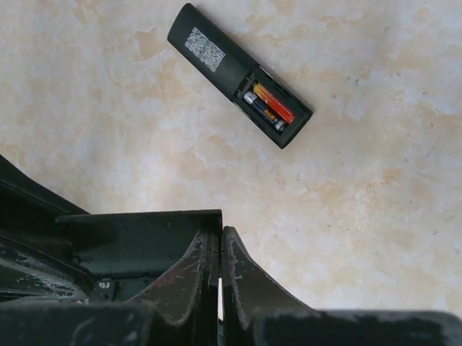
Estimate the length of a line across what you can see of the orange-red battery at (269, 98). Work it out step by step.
Actual size ≈ 4.3 cm
Edge pixels: (254, 85), (292, 120)
Apparent size = sqrt((292 - 254)^2 + (120 - 85)^2) = 52 px
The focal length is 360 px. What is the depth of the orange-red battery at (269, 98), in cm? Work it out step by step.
Depth = focal length * actual size / apparent size = 360 * 4.3 / 52 = 29.8 cm
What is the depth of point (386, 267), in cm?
27.8
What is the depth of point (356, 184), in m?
0.28
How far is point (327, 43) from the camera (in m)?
0.27
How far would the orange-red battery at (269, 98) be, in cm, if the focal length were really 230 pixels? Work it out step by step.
Depth = focal length * actual size / apparent size = 230 * 4.3 / 52 = 19.0 cm
